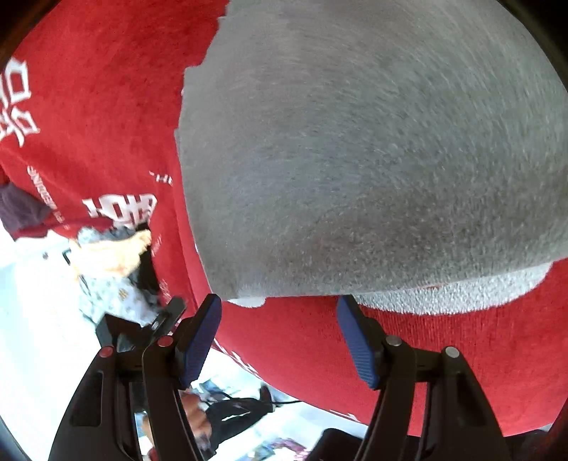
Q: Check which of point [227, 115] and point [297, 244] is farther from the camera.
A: Point [227, 115], by depth.
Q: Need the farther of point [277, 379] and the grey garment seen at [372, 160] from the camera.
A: My answer is point [277, 379].
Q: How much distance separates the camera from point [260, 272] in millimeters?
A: It's roughly 159 mm from the lens.
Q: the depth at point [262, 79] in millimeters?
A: I'd estimate 119 mm.
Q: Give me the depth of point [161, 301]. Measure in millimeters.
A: Roughly 861 mm.
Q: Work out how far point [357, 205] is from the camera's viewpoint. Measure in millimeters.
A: Point [357, 205] sits about 95 mm away.
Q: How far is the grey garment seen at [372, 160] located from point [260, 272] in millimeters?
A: ~110 mm
